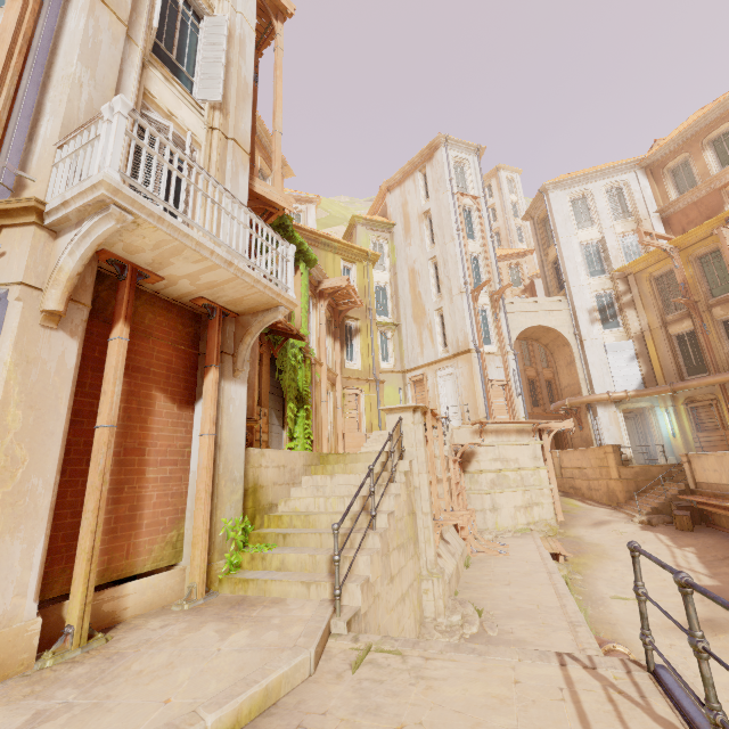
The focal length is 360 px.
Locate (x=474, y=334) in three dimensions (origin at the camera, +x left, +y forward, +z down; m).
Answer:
(-6.62, 21.95, -1.82)

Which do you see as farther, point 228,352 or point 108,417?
point 228,352

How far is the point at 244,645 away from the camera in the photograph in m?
3.58

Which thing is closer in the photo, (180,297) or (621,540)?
(180,297)

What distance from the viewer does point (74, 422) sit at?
435 cm

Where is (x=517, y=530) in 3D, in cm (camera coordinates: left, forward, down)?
(-717, 1705, 775)

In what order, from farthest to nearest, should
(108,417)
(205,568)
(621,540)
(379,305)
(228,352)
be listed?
1. (379,305)
2. (621,540)
3. (228,352)
4. (205,568)
5. (108,417)

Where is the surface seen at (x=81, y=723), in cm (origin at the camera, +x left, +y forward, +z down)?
(196, 253, 249)

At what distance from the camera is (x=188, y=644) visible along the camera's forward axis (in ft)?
12.1

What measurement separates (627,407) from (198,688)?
85.5ft

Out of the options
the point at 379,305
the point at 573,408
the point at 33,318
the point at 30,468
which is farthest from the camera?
the point at 379,305

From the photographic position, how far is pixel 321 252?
21625 mm

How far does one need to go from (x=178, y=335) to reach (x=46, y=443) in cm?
251

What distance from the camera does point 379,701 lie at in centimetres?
289

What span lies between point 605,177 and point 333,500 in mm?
30434

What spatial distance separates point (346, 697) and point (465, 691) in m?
0.96

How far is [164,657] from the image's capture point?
342 cm

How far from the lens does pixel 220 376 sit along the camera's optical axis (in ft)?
20.0

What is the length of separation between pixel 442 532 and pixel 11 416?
1074cm

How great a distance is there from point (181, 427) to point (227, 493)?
126 cm

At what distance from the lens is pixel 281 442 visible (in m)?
13.3

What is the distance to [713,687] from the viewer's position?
2188 millimetres

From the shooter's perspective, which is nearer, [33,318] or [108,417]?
[33,318]
